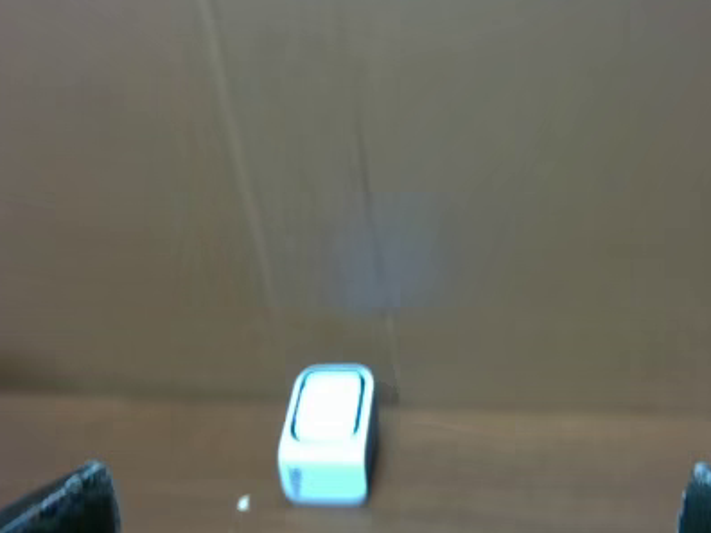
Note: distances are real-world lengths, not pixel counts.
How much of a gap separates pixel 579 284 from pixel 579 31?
0.797ft

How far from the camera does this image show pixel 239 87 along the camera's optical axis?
1.969 ft

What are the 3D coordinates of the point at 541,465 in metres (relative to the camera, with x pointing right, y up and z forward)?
(0.191, -0.204, 0.578)

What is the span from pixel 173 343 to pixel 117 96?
31.5 cm

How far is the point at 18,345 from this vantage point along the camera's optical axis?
87.0 centimetres

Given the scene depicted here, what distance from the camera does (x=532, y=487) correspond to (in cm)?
55.5

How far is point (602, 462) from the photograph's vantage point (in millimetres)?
568

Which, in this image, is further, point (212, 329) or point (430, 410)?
point (212, 329)

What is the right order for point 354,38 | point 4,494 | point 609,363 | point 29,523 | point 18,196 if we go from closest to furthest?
point 29,523, point 354,38, point 609,363, point 4,494, point 18,196

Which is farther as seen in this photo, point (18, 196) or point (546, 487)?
point (18, 196)

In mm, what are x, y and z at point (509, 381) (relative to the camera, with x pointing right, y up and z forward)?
(178, -132, 657)

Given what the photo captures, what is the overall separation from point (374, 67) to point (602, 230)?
27.0 cm

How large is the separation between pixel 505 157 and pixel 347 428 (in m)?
0.31

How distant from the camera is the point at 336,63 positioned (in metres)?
0.56

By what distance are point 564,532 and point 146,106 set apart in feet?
1.96

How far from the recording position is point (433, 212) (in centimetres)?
60.0

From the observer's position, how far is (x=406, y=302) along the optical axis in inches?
25.72

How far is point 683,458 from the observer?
0.55 metres

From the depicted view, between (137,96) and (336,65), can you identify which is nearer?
(336,65)

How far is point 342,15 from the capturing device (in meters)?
0.54

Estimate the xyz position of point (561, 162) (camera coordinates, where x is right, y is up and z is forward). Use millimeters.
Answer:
(195, 98, 540)

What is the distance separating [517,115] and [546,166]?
0.06 m

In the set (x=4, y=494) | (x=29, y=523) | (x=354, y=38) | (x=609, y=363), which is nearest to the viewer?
(x=29, y=523)
